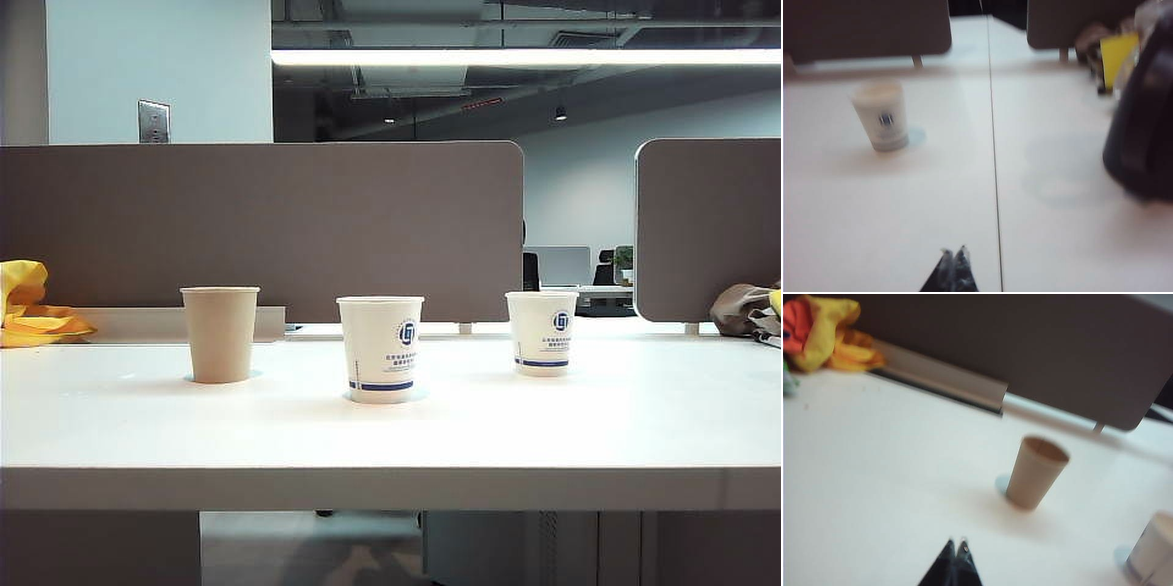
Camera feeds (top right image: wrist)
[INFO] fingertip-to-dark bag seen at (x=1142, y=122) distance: 9 inches.
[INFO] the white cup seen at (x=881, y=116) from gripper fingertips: 12 inches.
